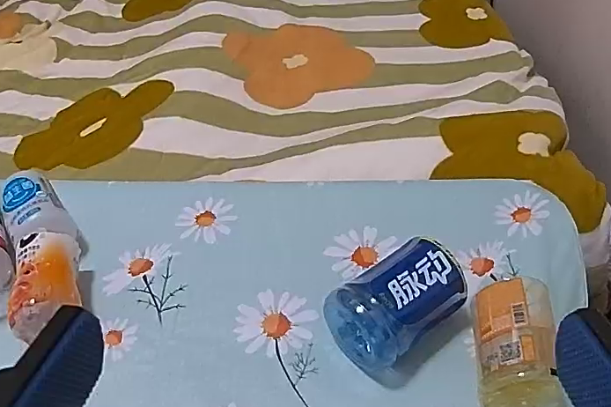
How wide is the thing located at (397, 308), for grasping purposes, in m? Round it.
0.06 metres
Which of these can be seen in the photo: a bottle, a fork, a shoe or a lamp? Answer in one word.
Bottle
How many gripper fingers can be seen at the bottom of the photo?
Two gripper fingers can be seen.
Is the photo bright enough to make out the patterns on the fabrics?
Yes, the lighting is bright enough to see the patterns clearly.
